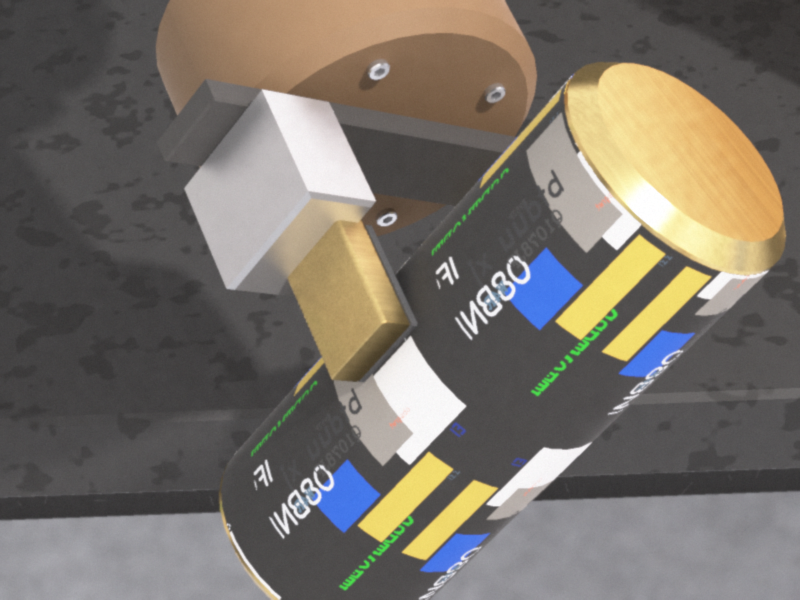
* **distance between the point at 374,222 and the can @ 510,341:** 9.8cm
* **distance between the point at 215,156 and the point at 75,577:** 131.8cm
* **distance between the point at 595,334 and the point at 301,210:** 6.4cm
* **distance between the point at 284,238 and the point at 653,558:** 131.2cm
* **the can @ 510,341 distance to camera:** 45.0cm
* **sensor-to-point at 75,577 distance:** 176.3cm
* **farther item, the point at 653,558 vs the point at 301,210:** the point at 653,558
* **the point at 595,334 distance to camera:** 44.4cm
